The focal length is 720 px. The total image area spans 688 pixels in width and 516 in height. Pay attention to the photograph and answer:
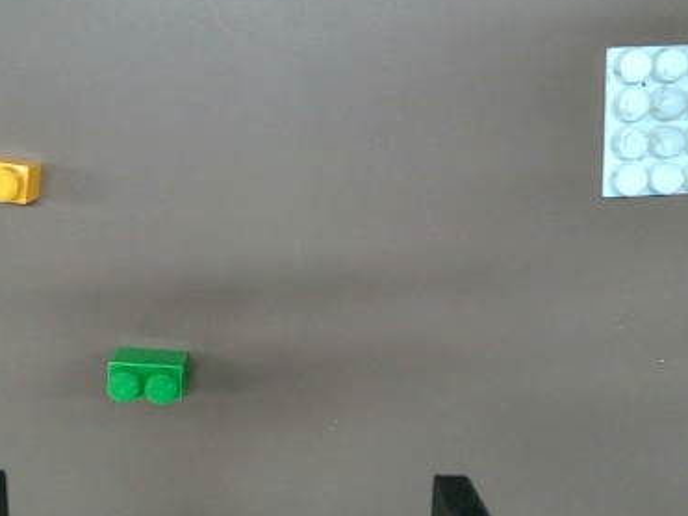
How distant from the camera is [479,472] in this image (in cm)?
69.9

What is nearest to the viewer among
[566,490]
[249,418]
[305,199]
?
[305,199]

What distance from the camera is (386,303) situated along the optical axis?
650 mm

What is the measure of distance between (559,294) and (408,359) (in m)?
0.146

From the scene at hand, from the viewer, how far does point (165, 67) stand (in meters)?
0.580

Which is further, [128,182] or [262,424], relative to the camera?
[262,424]

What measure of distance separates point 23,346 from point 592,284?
1.679ft

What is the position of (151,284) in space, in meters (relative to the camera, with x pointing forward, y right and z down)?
(0.621, -0.170, 0.023)

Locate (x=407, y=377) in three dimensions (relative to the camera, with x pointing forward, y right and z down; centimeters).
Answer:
(66.9, 5.5, 10.8)

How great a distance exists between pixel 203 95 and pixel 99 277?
183 mm

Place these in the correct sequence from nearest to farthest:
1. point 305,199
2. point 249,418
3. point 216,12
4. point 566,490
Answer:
point 216,12, point 305,199, point 249,418, point 566,490

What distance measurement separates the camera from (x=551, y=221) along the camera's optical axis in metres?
0.652

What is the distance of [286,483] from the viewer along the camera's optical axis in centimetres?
67.9

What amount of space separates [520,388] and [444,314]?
0.102 m

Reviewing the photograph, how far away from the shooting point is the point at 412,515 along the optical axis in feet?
2.302

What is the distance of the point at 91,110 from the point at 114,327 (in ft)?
0.627

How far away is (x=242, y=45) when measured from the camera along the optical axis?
0.584 m

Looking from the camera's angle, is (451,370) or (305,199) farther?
(451,370)

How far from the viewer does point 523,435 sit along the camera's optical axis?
2.283ft

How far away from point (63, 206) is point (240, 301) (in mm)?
173

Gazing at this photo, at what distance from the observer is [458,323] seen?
66.3 centimetres

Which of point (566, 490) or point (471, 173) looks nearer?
point (471, 173)

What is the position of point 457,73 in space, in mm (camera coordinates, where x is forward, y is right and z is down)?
(612, 94, -156)
